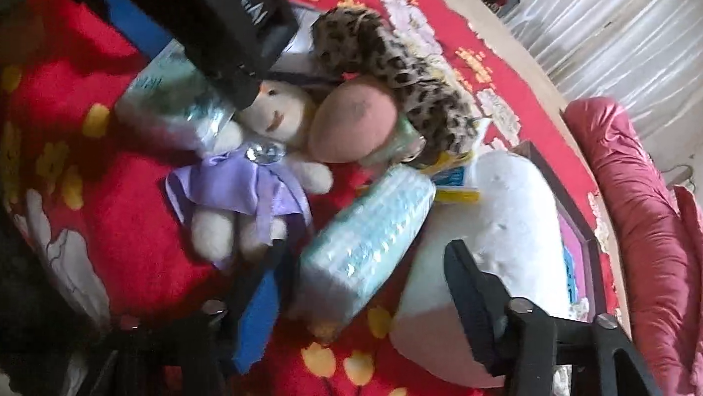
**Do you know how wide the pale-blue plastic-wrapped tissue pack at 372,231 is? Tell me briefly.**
3.0 centimeters or so.

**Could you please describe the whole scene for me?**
Various items are spread over a red cloth with a floral pattern, including a small soft toy in a purple dress, pale-blue plastic-wrapped packs, a large white roll, a leopard-print fabric item and a smooth pinkish rounded object. Part of a dark-edged box or tray shows behind the roll, with puffy pink fabric and a pale curtain-like cloth further back. Dark gripper parts are visible along the bottom and at the top left.

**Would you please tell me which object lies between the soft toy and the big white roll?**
A pale-blue plastic-wrapped pack

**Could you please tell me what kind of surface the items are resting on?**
A red floral-patterned cloth

